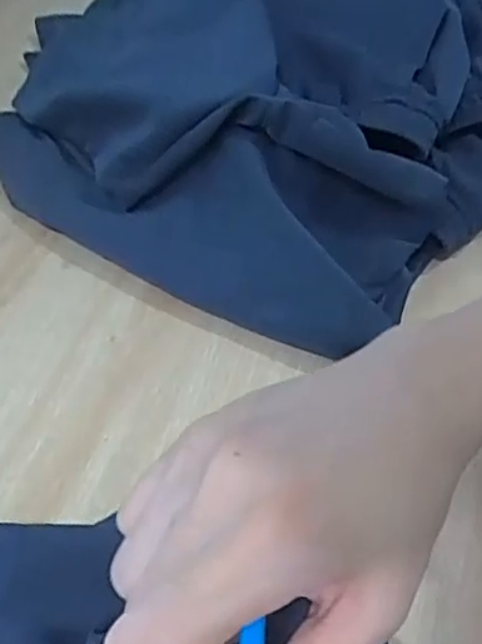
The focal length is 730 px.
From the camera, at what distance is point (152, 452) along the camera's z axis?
0.407m

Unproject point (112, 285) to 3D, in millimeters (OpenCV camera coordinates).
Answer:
(-88, -25, 503)

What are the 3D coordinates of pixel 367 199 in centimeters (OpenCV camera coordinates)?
(8.6, -8.3, 49.3)

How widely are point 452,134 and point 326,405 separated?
40.2 cm

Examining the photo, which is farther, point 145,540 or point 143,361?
point 143,361

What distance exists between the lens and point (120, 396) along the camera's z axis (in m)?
0.439

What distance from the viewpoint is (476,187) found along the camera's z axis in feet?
1.738

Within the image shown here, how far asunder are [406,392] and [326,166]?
0.306 meters

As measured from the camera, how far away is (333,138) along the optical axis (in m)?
0.487

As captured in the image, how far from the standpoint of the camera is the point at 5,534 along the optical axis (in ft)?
1.091

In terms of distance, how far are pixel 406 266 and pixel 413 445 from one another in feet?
1.071

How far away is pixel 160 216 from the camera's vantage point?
19.80 inches

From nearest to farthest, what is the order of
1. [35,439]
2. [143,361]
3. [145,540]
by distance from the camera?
[145,540] → [35,439] → [143,361]

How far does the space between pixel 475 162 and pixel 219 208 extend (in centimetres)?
20.0

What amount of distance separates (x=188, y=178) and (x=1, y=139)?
18.1 centimetres

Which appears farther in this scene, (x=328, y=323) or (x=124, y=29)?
(x=124, y=29)

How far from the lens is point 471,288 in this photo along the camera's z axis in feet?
1.712

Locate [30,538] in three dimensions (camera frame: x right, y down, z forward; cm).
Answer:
(-9.5, 9.8, 33.1)

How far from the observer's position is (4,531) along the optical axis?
334mm

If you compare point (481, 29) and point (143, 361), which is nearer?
point (143, 361)

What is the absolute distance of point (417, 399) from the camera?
0.212 metres

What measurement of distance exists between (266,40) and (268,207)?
5.40 inches

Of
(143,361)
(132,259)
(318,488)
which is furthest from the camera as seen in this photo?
(132,259)
